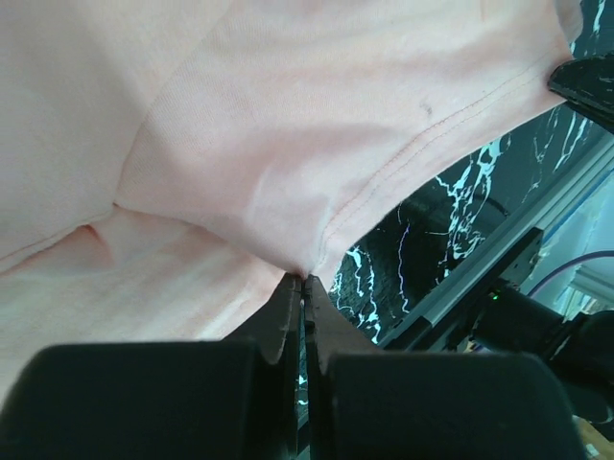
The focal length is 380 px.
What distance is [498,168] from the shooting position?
0.899 ft

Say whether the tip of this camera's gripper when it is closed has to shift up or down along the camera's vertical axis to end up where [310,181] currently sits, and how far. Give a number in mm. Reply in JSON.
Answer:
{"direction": "up", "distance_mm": 40}

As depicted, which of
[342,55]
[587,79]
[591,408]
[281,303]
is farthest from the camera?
[591,408]

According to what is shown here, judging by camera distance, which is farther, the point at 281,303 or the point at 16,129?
the point at 281,303

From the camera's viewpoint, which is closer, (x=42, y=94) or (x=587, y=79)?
(x=42, y=94)

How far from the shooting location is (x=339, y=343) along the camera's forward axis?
0.078m

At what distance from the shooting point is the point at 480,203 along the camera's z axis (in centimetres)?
28.2

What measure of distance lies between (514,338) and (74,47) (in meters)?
0.359

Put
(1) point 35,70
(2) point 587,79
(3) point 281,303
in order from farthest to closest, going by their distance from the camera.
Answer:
(2) point 587,79 → (3) point 281,303 → (1) point 35,70

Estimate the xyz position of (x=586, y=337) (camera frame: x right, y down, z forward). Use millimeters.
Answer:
(219, 82, 290)

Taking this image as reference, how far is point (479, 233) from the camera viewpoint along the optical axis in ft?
1.006

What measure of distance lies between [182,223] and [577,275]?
736 mm

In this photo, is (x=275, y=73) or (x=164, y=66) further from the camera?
(x=275, y=73)

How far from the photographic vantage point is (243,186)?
0.128 metres

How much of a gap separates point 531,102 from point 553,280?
1.496 feet

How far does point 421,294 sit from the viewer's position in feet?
0.950

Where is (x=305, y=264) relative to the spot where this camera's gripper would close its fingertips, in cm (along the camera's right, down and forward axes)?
(0.1, -0.6, 1.0)

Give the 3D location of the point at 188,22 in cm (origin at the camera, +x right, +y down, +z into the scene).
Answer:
(-3.0, -5.3, 9.3)

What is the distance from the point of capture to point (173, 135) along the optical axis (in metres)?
0.104

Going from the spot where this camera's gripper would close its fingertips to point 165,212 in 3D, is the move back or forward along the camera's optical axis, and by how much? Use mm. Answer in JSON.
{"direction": "back", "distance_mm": 35}

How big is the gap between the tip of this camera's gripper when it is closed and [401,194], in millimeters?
69

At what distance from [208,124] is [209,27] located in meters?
0.026

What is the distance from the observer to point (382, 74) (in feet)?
0.483

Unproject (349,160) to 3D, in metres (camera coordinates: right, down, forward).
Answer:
(0.017, -0.031, 0.157)

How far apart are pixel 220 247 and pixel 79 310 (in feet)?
0.164

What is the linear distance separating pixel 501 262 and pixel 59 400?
391 millimetres

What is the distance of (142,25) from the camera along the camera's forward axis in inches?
3.41
